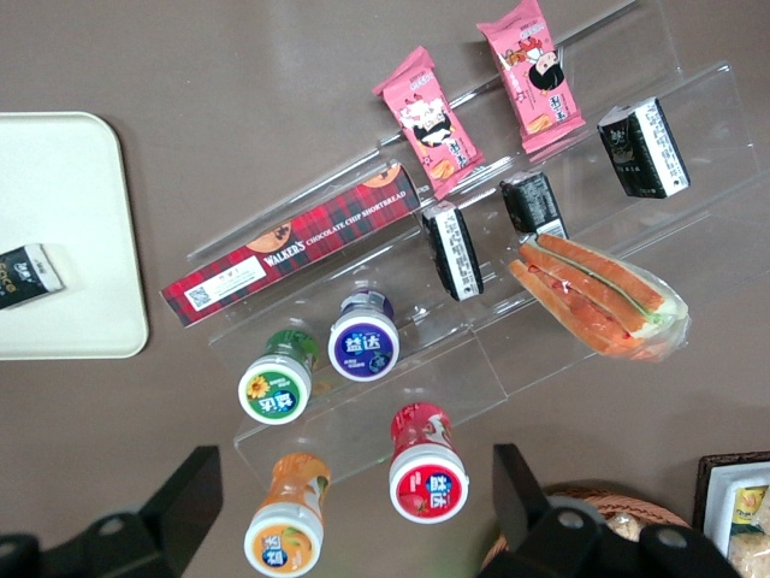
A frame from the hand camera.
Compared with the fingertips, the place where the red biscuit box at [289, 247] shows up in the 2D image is higher.
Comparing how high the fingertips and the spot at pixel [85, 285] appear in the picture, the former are lower.
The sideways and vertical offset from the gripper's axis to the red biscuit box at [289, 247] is 78 mm to the left and 58 mm up.
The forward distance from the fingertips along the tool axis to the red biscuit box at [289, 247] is 251 mm.
